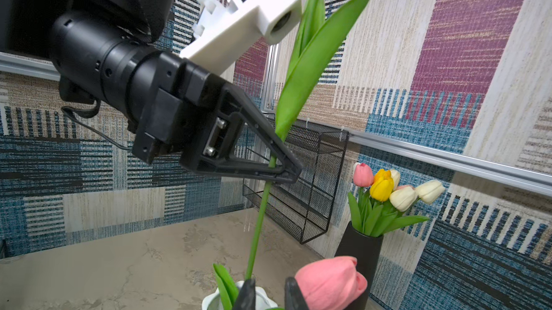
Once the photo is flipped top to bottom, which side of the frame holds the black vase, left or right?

Right

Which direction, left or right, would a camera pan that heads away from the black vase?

Left

